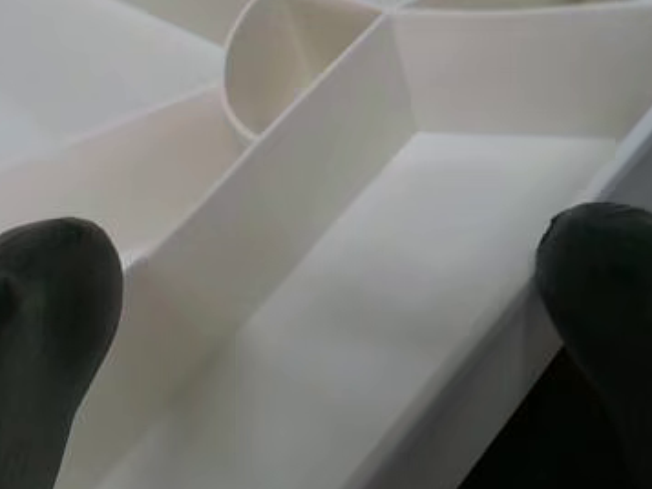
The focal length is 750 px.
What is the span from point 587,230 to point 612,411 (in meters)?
0.02

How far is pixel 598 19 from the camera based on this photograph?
0.392 feet

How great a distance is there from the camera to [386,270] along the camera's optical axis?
135 mm

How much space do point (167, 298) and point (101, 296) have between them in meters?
0.03

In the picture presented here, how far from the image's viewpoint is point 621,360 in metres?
0.09

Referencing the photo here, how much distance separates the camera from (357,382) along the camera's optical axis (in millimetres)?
124

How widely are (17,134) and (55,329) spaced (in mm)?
134

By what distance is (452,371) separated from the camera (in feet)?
0.32

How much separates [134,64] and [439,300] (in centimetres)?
11.7

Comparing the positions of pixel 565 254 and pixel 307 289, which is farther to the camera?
pixel 307 289

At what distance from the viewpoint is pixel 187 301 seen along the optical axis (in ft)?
0.42

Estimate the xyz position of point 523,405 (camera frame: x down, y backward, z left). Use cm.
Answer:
(2.6, -12.7, -3.2)

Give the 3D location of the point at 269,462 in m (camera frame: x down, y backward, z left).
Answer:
(0.034, -0.120, 0.009)

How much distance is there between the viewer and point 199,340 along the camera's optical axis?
131 mm

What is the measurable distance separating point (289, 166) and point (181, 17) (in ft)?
0.28

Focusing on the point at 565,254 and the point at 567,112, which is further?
the point at 567,112

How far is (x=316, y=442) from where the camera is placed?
119mm

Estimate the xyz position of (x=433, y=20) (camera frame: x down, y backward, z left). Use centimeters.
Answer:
(-4.2, -13.7, -2.0)

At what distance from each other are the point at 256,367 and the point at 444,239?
4.0cm

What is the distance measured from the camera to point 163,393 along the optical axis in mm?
129

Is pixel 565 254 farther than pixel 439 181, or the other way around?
pixel 439 181
